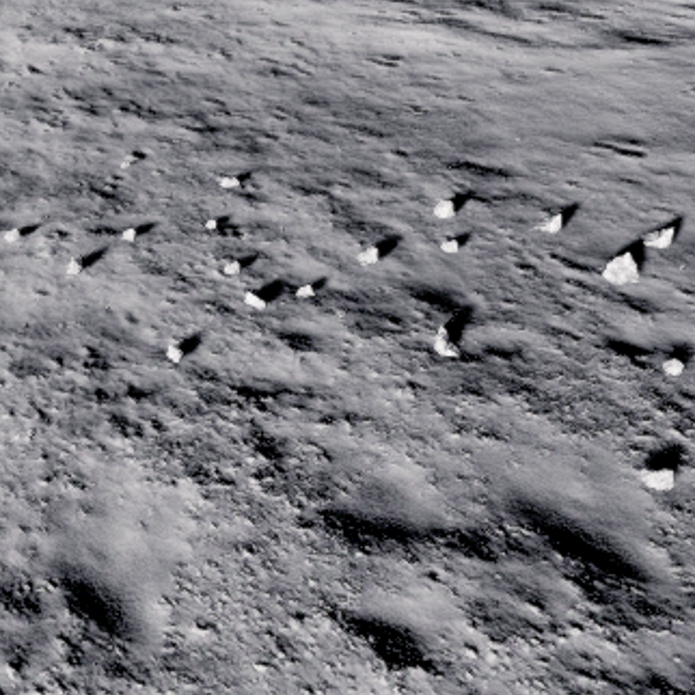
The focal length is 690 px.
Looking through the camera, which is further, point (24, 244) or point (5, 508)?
point (24, 244)

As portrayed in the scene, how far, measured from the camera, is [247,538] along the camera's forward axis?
19.3 ft

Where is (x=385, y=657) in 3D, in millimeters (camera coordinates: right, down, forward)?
(284, 2337, 5036)

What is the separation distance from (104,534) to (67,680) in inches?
57.5

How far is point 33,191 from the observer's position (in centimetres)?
1183

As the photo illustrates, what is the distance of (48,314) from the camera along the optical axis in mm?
8744

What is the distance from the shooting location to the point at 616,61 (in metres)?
17.5

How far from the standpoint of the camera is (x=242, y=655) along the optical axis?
4932 millimetres

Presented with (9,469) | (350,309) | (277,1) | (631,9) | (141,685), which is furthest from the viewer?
(277,1)

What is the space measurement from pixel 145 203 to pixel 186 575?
24.9 ft

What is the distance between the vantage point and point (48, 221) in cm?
1093

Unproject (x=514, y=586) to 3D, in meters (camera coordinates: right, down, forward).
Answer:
(1.32, 1.95, 5.70)

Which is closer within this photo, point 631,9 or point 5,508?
point 5,508

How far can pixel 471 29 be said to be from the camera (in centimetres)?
1995

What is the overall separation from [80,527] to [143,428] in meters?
1.43

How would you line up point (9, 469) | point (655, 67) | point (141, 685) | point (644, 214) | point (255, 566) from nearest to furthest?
point (141, 685) → point (255, 566) → point (9, 469) → point (644, 214) → point (655, 67)

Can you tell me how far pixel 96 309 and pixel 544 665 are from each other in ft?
21.9

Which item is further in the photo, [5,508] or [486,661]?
[5,508]

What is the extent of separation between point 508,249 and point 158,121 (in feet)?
26.1

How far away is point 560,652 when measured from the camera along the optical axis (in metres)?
5.21

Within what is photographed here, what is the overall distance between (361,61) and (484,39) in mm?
3265

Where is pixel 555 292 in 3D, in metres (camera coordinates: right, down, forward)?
(2.48, -0.58, 9.51)

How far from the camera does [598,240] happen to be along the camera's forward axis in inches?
421
